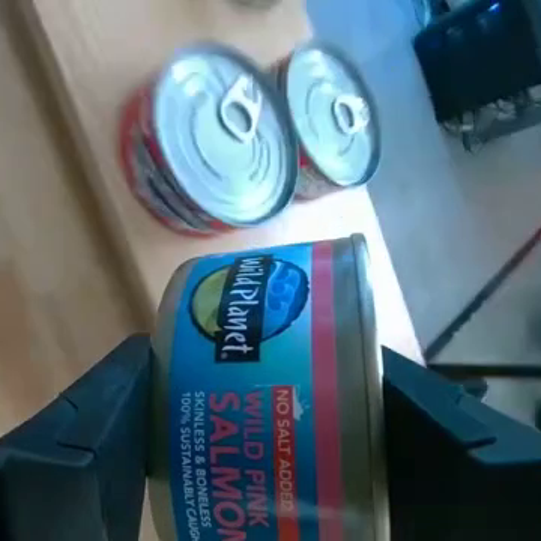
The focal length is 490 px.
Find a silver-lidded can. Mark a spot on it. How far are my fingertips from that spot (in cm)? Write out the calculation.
Where the fingertips would meet: at (255, 355), depth ≈ 10.9 cm
Silver-lidded can: at (206, 137), depth ≈ 21.0 cm
Forward = object depth − fingertip depth = 21.0 − 10.9 = 10.1 cm
Right of the fingertips ≈ -1.1 cm
Down from the fingertips ≈ -7.6 cm
Straight-line distance = √(forward² + right² + down²) = √(10.1² + (-1.1)² + (-7.6)²) = 12.7 cm
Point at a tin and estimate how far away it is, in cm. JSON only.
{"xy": [266, 441], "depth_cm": 8.1}
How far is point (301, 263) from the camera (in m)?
0.098
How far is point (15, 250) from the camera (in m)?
0.226
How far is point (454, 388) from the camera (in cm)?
7.8
